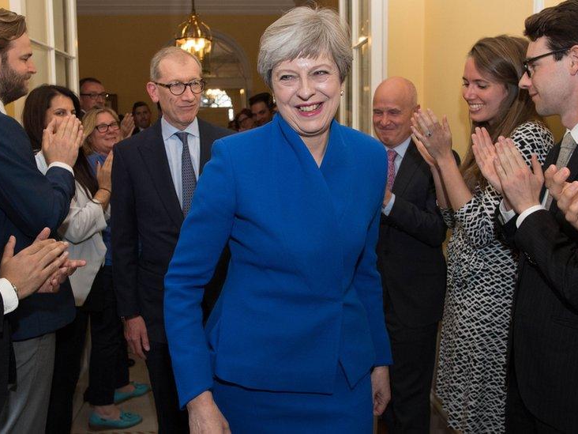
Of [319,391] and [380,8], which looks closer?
[319,391]

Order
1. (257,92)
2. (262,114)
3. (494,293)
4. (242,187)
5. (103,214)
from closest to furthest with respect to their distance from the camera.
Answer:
(242,187), (494,293), (103,214), (262,114), (257,92)

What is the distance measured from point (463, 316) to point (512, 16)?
1250 millimetres

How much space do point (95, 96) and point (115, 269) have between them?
294 centimetres

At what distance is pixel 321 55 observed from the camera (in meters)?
1.62

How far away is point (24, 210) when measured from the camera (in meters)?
2.07

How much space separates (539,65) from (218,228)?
104 cm

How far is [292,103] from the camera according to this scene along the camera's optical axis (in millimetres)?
1636

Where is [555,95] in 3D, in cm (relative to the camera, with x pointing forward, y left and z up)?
(190, -73, 33)

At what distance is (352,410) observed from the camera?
166cm

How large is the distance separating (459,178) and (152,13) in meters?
11.1

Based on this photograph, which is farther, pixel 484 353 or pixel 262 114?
pixel 262 114

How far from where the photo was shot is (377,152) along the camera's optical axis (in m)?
1.76

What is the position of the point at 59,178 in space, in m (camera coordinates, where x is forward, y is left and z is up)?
(2.27, 0.78, 0.13)

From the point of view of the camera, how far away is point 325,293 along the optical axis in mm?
1594

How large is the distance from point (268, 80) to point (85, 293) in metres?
1.73

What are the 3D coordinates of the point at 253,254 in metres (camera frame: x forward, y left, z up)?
(1.60, 0.09, -0.09)

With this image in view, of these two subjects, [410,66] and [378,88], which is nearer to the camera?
[378,88]

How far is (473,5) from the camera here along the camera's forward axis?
126 inches

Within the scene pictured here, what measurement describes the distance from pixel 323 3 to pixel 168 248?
14.6ft

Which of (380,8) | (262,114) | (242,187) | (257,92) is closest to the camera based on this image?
(242,187)

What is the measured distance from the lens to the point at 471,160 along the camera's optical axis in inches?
105

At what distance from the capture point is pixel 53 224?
2.17 meters
